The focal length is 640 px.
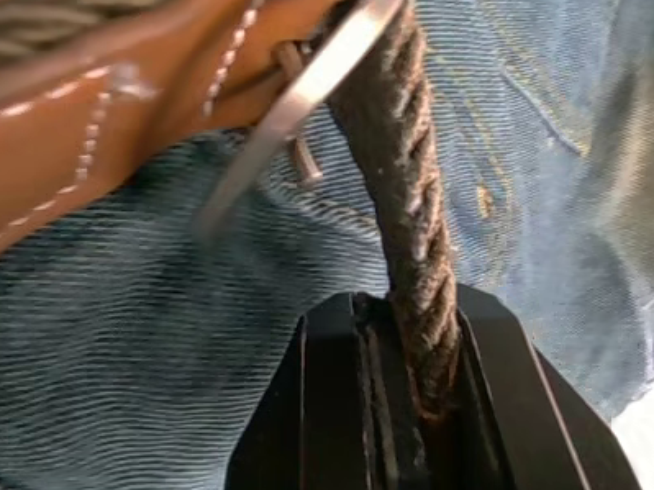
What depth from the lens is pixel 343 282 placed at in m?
0.11

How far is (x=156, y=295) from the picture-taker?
8.9 centimetres

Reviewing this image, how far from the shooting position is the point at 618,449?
0.06 meters

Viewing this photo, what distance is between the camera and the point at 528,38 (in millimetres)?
154

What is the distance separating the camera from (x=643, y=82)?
0.709 ft

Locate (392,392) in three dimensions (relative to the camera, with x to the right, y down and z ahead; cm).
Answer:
(0.7, 1.5, 6.7)

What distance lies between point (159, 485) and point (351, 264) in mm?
47

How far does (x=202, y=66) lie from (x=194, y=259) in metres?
0.04

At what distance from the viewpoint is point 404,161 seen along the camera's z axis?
0.07m

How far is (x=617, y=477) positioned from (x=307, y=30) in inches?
2.06

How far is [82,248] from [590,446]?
62mm

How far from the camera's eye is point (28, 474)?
8.0cm

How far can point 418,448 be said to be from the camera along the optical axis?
0.06 metres

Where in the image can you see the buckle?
[349, 41]

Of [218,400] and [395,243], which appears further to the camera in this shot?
[218,400]

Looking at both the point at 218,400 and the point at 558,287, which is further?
the point at 558,287

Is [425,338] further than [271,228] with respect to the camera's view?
No

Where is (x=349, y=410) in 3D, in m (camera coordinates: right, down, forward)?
(0.002, 0.016, 0.062)
